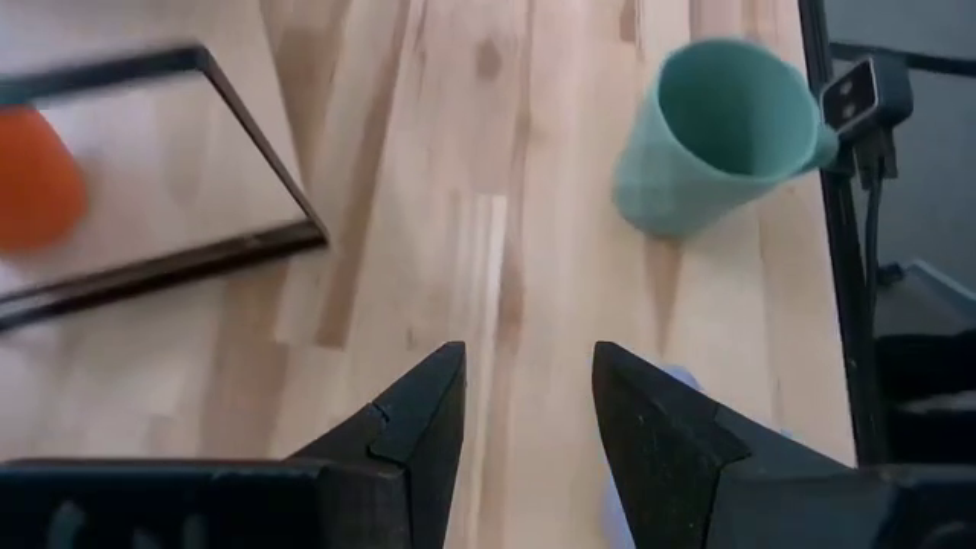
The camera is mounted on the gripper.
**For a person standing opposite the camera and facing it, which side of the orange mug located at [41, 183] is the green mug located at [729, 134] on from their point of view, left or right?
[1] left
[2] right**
1

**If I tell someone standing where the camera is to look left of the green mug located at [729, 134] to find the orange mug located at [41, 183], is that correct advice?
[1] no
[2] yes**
2

